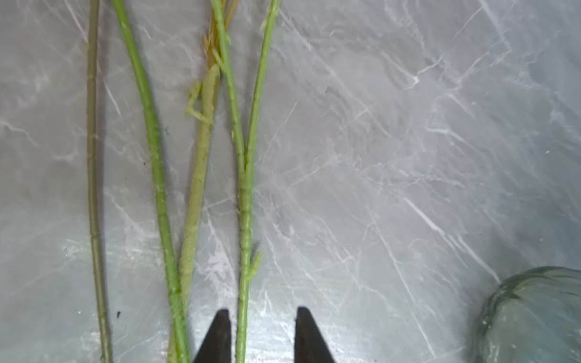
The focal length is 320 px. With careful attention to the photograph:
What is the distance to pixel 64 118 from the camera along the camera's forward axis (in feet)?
0.49

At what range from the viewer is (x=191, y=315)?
0.17 meters

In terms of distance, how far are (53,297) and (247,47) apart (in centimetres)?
15.3

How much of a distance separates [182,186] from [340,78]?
4.13 inches

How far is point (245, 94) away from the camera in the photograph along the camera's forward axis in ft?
0.56

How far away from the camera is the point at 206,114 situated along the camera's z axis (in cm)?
16.2

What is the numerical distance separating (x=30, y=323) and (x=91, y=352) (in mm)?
32

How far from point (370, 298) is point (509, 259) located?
0.310 feet

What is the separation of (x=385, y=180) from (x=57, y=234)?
0.579 feet

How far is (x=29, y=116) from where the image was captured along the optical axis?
0.477 feet

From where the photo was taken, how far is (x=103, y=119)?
154mm

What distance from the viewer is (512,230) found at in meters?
0.22

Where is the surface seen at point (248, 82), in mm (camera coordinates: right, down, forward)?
(-24, -51, 170)

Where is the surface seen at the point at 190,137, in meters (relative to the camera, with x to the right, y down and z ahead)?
(-0.054, -0.022, 0.165)

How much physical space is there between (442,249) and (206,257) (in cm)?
13.9

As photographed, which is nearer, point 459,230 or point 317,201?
point 317,201

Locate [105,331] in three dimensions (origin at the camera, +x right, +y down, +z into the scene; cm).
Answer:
(-9.2, 6.8, 16.0)

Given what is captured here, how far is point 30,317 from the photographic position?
153 millimetres

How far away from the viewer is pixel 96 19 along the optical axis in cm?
14.9

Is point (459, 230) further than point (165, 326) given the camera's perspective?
Yes

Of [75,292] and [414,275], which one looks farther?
[414,275]
